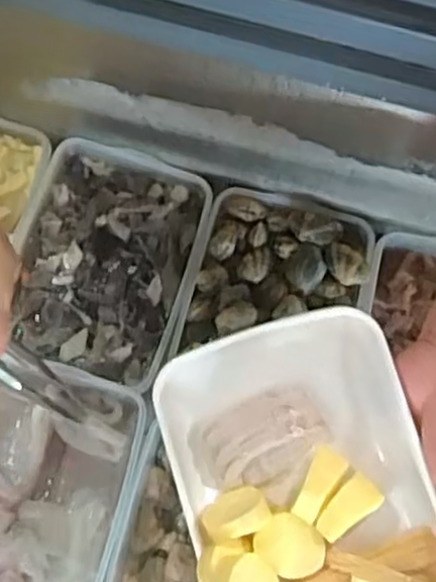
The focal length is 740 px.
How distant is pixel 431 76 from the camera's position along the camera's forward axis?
41.8 centimetres

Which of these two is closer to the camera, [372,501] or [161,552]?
[372,501]

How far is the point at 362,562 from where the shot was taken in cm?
38.9

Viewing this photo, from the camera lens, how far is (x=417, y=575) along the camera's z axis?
385 mm

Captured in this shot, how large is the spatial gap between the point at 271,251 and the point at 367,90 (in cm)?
16.2

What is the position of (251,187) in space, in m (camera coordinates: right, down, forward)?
(0.026, -0.080, 0.574)

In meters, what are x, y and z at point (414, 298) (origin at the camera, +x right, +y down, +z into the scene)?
(0.152, 0.006, 0.576)

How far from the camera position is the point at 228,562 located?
380 mm

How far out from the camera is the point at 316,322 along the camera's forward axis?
16.46 inches

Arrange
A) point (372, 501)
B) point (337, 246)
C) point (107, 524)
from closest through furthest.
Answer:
1. point (372, 501)
2. point (107, 524)
3. point (337, 246)

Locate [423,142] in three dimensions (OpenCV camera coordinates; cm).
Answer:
(16.3, -11.7, 59.4)

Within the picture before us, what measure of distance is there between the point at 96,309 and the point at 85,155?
12.5cm

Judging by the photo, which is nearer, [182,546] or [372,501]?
[372,501]

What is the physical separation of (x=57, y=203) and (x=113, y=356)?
129 mm

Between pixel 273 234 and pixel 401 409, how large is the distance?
205 mm

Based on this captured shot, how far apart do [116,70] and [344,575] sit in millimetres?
424

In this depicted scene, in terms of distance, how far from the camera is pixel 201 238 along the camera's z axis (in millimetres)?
558

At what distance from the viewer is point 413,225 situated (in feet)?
1.833

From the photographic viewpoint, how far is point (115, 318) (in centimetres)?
55.0

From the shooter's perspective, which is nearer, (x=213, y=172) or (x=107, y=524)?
(x=107, y=524)

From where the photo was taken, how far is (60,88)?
1.701 feet

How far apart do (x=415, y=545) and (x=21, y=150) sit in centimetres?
41.1

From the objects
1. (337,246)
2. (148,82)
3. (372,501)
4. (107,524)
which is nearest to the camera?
(372,501)
